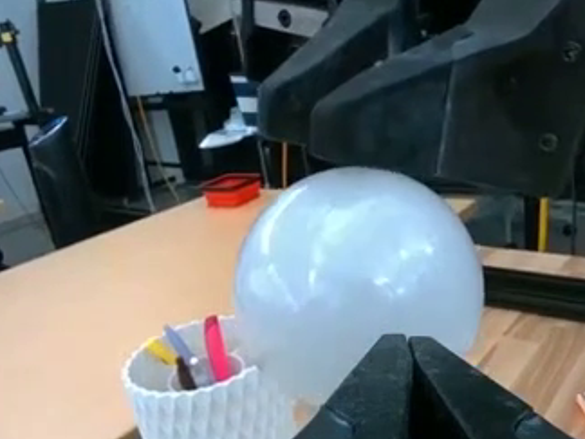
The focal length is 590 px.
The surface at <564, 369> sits 53.6 centimetres from the camera.
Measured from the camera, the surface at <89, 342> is 80.7 centimetres away.
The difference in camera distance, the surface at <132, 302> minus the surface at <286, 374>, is 79.9 centimetres.
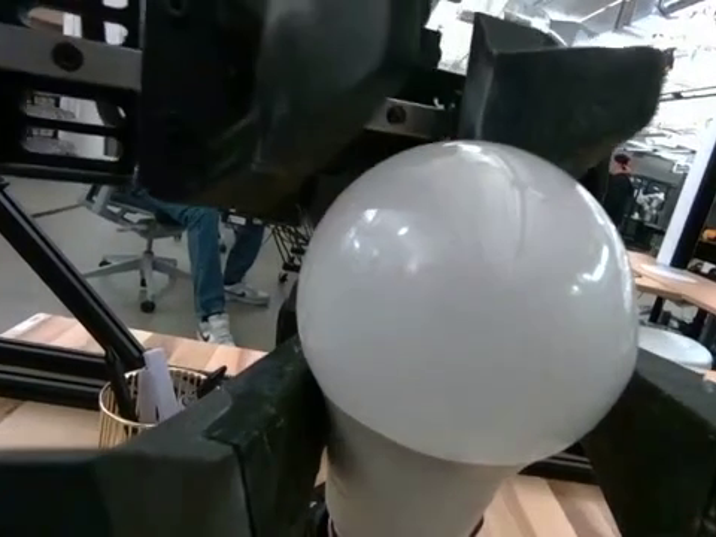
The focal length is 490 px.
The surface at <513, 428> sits 7.0 centimetres from the camera.
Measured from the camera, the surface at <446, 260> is 7.2 centimetres away.
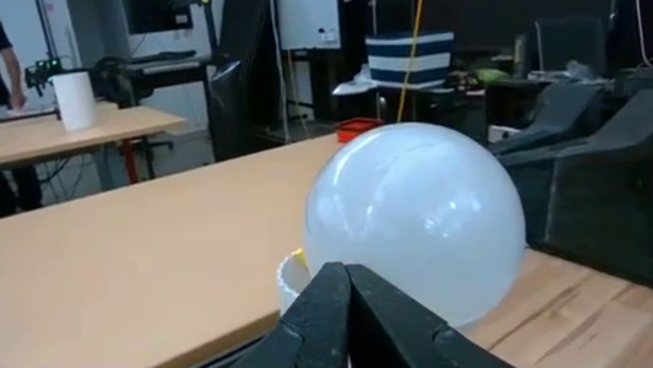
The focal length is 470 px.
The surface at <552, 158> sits 15.1 centimetres from the camera.
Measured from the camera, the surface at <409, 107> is 230.1 centimetres away.
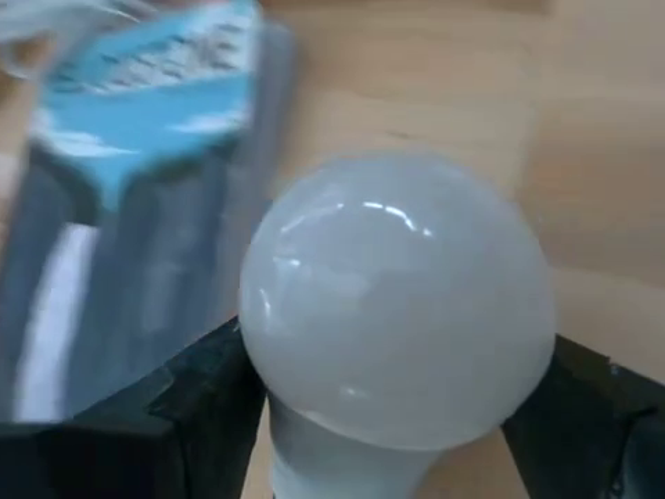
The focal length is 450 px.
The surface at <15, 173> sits 24.1 centimetres from the camera.
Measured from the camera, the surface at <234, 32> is 15.8 centimetres away.
